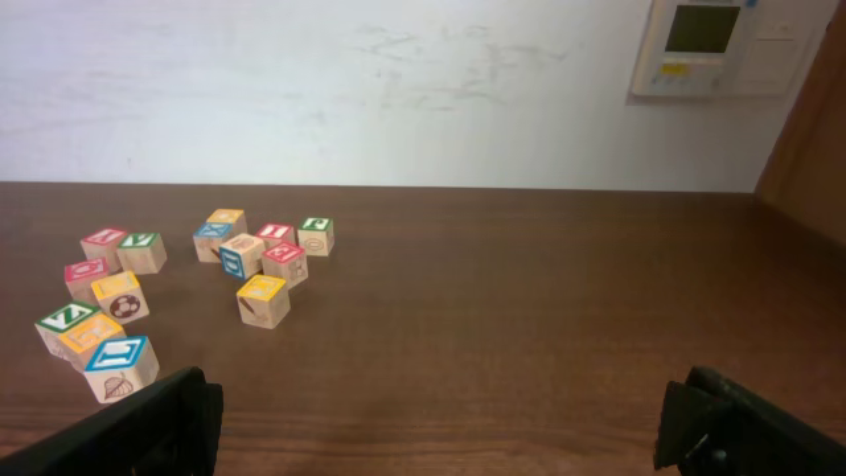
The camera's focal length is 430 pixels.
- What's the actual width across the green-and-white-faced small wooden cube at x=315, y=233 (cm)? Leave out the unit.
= 3.7
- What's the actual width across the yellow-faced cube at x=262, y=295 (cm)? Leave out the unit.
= 3.9
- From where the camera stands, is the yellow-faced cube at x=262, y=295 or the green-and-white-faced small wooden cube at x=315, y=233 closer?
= yellow-faced cube
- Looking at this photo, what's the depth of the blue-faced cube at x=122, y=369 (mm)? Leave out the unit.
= 277
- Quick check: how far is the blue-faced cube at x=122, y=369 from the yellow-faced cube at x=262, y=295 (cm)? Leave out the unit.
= 10.5
